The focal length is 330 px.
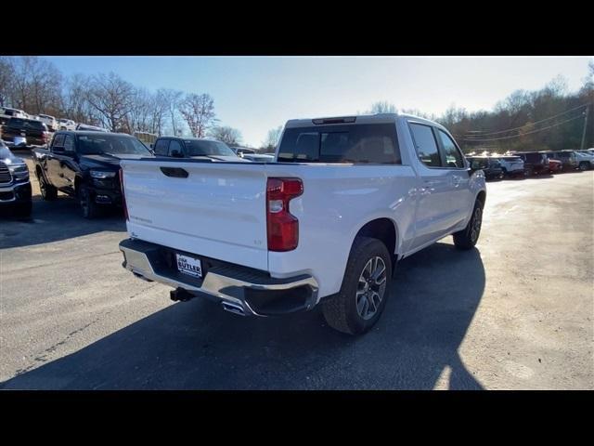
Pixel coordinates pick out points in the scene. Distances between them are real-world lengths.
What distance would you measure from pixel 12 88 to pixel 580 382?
241 ft

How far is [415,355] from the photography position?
2.85 m

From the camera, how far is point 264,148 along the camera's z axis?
55969 mm

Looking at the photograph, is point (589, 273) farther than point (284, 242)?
Yes

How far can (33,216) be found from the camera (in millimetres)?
8328

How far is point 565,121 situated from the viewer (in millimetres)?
61062

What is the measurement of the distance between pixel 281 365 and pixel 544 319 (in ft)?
9.56

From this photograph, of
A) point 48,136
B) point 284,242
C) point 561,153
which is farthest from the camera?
point 561,153

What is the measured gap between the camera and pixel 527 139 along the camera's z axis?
61.9m

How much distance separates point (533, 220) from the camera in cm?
885

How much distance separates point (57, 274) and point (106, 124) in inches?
2467

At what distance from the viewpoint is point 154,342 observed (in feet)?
10.00

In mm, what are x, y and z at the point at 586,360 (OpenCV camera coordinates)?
(2466, 1176, 2787)

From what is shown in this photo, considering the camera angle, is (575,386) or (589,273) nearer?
(575,386)

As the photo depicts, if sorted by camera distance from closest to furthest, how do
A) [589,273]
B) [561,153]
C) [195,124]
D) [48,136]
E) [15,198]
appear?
1. [589,273]
2. [15,198]
3. [48,136]
4. [561,153]
5. [195,124]

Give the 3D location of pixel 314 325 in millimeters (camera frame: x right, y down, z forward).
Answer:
(178, 1062, 3383)

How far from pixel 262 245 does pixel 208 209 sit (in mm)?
581

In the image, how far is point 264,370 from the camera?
2645mm

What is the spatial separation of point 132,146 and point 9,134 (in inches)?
839

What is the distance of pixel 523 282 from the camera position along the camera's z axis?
4.60 m

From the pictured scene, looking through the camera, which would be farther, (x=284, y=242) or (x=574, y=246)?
(x=574, y=246)

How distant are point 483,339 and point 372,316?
1044mm

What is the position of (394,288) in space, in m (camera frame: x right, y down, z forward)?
(1.31, 0.87, 4.36)
